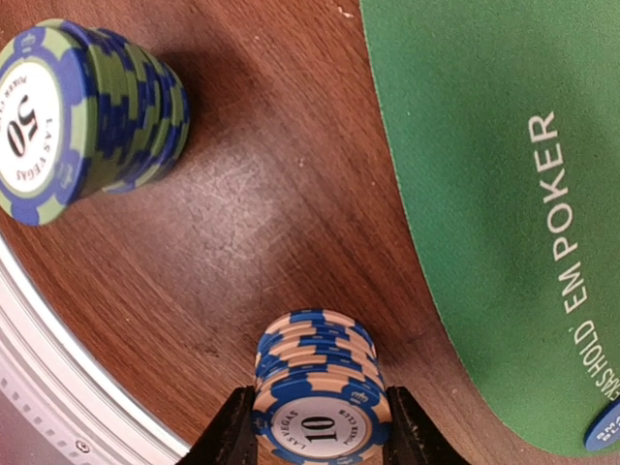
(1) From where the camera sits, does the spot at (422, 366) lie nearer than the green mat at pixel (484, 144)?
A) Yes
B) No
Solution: B
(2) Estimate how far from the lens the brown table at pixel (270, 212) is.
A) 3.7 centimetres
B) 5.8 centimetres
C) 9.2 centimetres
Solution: C
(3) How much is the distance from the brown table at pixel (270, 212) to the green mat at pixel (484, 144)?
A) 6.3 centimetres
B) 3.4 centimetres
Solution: A
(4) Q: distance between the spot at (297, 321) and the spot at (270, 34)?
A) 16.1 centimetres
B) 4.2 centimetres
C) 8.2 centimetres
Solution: C
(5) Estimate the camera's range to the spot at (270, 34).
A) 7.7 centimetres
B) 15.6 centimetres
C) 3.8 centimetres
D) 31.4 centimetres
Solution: A
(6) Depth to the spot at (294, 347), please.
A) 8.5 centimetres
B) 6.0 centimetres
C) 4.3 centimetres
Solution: A
